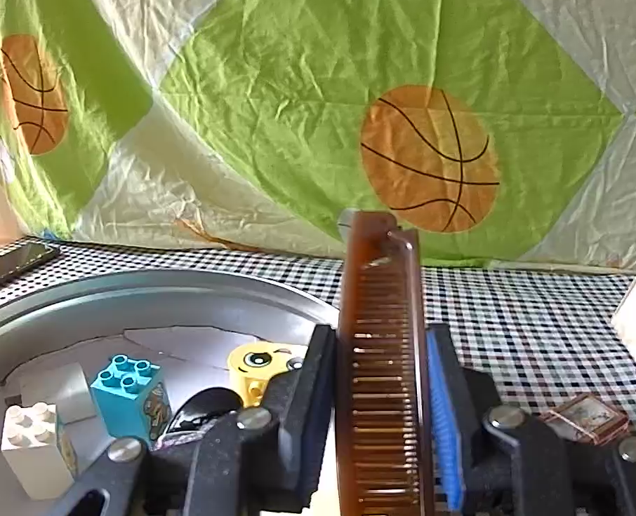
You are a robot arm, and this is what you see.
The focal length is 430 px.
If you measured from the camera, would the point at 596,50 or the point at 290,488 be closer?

the point at 290,488

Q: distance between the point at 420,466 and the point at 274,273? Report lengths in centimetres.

38.3 cm

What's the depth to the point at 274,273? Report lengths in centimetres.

47.3 cm

